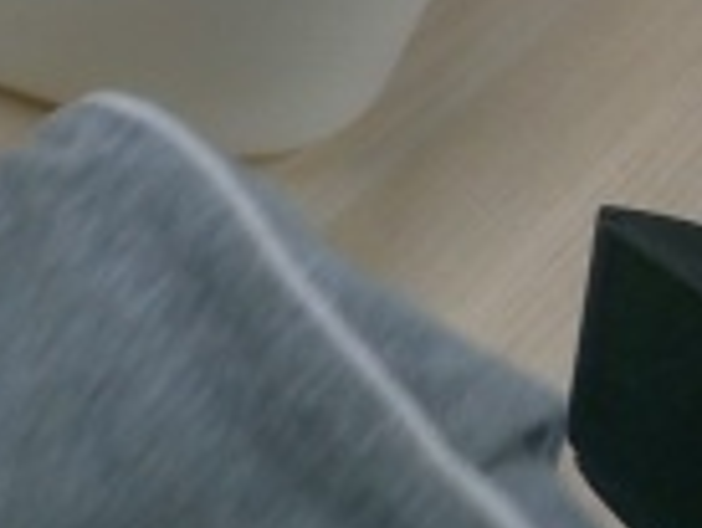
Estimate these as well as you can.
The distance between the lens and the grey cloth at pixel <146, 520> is 13.6 cm.
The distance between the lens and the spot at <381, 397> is 13.3 cm.
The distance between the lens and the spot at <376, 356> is 13.6 cm.
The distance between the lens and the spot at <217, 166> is 14.1 cm.
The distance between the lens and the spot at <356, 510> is 13.4 cm.
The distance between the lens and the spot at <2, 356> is 13.9 cm.
